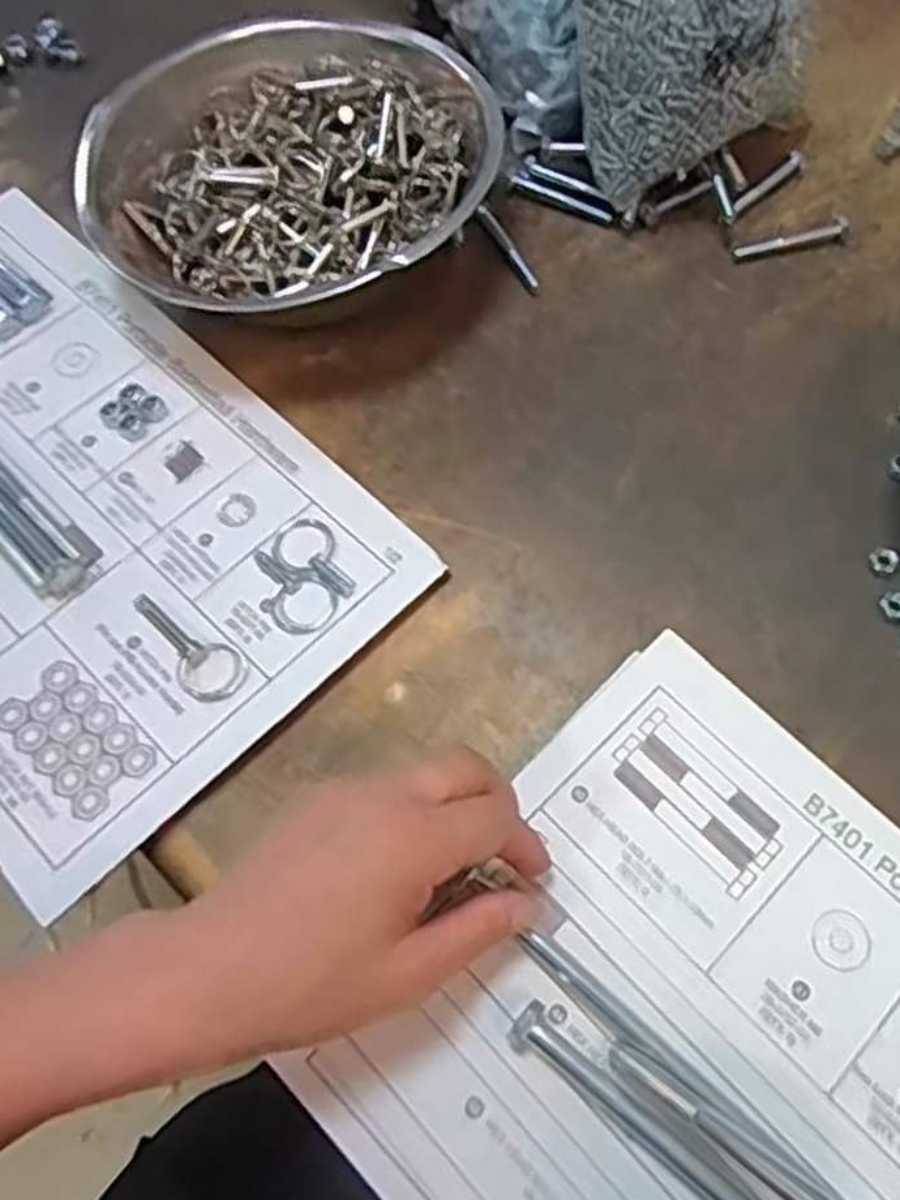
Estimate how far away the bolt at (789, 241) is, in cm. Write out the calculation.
Endpoints: (731, 257), (848, 229)
Physical size: about 7.0 cm
Size in the image = sqrt((848 - 731)^2 + (257 - 229)^2) = 120 px
Focal length: about 910 px
Distance = focal length * physical size / size in the image = 910 * 7.0 / 120 = 53.1 cm
